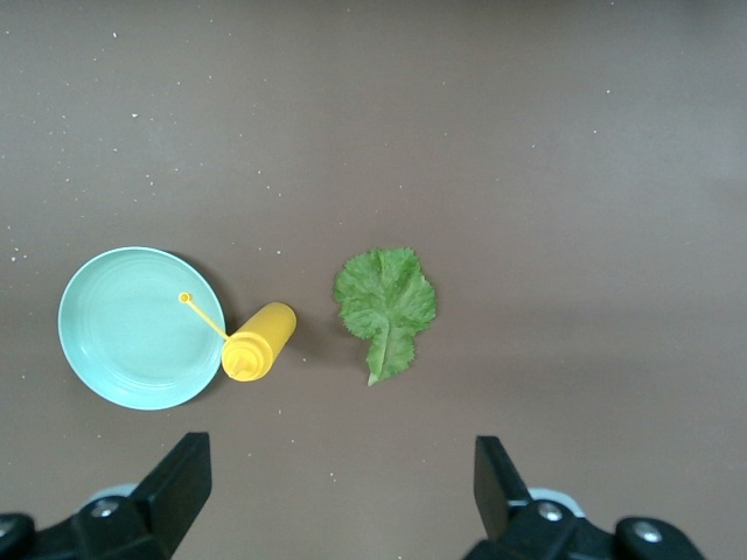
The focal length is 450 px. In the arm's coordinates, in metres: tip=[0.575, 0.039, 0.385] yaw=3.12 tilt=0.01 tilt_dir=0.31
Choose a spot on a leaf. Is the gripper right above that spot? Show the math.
Leaf: at (385, 296)
Going straight down, the gripper lands at: (368, 294)
Gap right in the image ≈ 0.021 m
Gap up in the image ≈ -0.003 m
Image right, in the arm's axes = (cos(yaw), sin(yaw)) = (cos(3.12), sin(3.12)) = (-1.000, 0.022)
Image up, in the arm's axes = (-sin(yaw), cos(yaw)) = (-0.022, -1.000)
Move = gap right · image right + gap up · image up = 0.021 · (-1.000, 0.022) + (-0.003) · (-0.022, -1.000) = (-0.021, 0.003) m
Goal = tip + move = (0.575, 0.039) + (-0.021, 0.003) = (0.554, 0.042) m
Distance to move = √((-0.021)² + 0.003²) = 0.021 m
Lined up (within 0.02 m)? 0.021 ≥ 0.02, so no
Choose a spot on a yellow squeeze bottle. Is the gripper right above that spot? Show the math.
Yellow squeeze bottle: at (252, 349)
Going straight down, the gripper lands at: (368, 294)
Gap right in the image ≈ -0.100 m
Gap up in the image ≈ -0.028 m
Image right, in the arm's axes = (cos(yaw), sin(yaw)) = (cos(3.12), sin(3.12)) = (-1.000, 0.022)
Image up, in the arm's axes = (-sin(yaw), cos(yaw)) = (-0.022, -1.000)
Move = gap right · image right + gap up · image up = -0.100 · (-1.000, 0.022) + (-0.028) · (-0.022, -1.000) = (0.101, 0.026) m
Goal = tip + move = (0.575, 0.039) + (0.101, 0.026) = (0.676, 0.065) m
Distance to move = √(0.101² + 0.026²) = 0.104 m
Lined up (within 0.02 m)? 0.104 ≥ 0.02, so no
